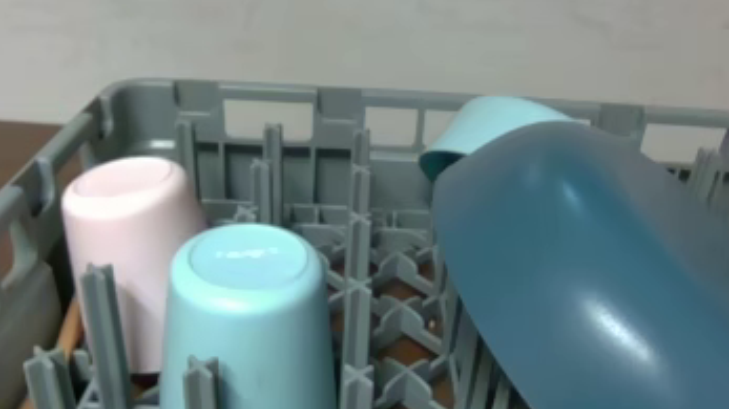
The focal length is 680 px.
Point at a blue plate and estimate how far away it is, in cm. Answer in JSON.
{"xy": [652, 336], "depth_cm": 18.3}
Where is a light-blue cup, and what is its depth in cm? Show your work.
Location: (246, 309)
Edges: (164, 356), (332, 356)
Span in pixels = 332 - 164 = 168 px
Real span ~ 6.2 cm
Distance = focal length * real span / span in pixels = 680 * 6.2 / 168 = 25.1 cm
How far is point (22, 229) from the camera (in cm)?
31.6
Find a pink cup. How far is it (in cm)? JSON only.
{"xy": [131, 200], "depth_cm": 29.4}
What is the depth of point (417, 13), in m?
0.56
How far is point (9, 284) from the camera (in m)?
0.30
